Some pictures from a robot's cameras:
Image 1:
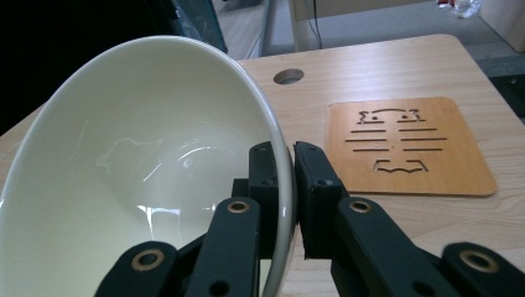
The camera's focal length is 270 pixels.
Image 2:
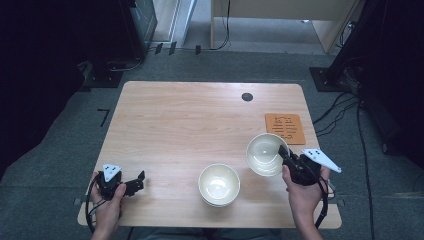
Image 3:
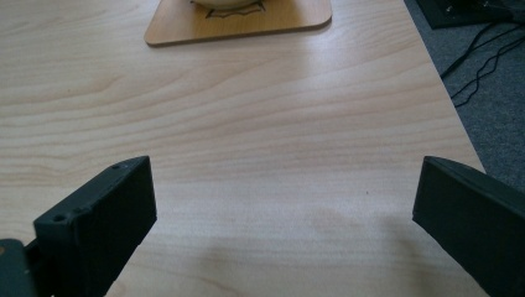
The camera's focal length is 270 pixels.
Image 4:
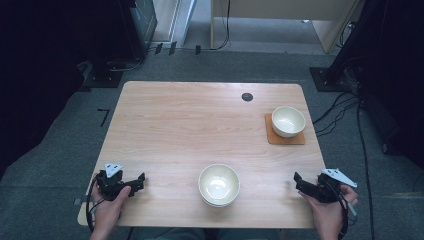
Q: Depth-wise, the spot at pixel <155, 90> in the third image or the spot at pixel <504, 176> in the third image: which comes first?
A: spot at pixel <155, 90> in the third image
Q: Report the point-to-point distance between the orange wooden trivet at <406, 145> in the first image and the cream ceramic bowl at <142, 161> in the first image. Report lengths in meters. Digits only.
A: 0.242
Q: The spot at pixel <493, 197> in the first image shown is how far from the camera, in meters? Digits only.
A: 0.215
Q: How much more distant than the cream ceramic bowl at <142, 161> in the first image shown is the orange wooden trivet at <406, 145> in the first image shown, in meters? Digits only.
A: 0.092
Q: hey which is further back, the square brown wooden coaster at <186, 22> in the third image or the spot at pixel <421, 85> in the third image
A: square brown wooden coaster at <186, 22> in the third image
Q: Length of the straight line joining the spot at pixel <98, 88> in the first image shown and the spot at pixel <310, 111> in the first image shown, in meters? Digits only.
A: 0.253
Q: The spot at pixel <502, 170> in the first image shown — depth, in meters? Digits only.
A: 0.230
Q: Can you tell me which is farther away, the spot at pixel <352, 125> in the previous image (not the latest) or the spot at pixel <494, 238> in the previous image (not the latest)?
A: spot at pixel <352, 125> in the previous image (not the latest)
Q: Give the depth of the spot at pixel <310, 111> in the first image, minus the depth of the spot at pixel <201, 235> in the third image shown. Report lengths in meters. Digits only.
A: 0.236
